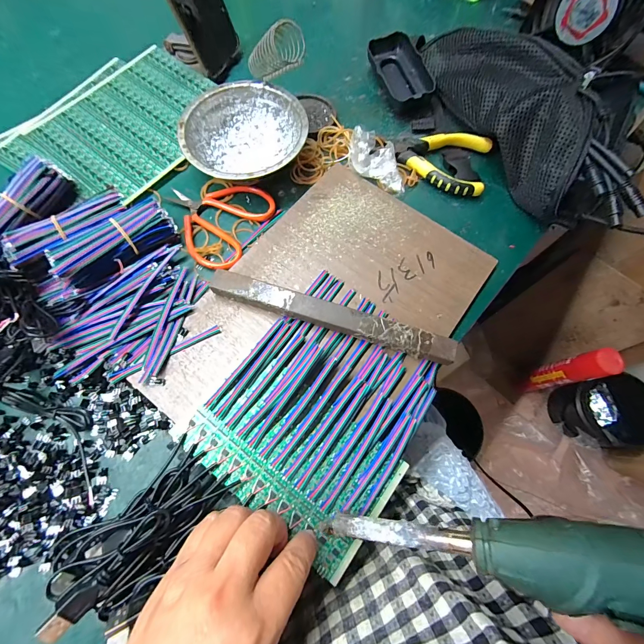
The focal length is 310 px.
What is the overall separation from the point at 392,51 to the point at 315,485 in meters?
0.501

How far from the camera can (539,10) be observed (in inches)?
15.09

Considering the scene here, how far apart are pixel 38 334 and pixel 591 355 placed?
98.8cm

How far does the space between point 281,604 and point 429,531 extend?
0.092 m

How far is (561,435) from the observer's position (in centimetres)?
91.2

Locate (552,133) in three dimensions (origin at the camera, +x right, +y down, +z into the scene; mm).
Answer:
(216, -176, 292)

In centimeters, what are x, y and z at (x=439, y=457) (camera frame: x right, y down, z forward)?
(14.7, 17.0, 39.2)

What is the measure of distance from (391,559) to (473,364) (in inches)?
35.29

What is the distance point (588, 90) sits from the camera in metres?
0.281

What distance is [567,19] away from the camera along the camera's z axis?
1.195 feet

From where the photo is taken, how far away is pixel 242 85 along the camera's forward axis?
1.098 feet

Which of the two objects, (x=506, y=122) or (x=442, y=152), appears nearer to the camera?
(x=506, y=122)

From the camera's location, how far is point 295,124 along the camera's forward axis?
0.330 m

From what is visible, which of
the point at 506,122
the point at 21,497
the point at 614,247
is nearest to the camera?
the point at 21,497

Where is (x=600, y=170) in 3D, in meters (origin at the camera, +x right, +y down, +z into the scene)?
(0.242, -0.132, 0.271)

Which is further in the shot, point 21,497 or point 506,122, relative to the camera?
point 506,122

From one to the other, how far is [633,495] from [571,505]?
21.9 centimetres

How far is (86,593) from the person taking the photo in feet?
0.608

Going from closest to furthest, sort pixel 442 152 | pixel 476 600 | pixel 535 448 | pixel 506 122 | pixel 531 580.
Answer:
1. pixel 531 580
2. pixel 476 600
3. pixel 506 122
4. pixel 442 152
5. pixel 535 448

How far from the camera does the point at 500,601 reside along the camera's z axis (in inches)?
8.22

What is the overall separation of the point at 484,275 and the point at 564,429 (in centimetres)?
90.9

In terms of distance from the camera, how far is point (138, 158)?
34.0 cm

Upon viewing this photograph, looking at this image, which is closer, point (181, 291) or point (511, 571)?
point (511, 571)
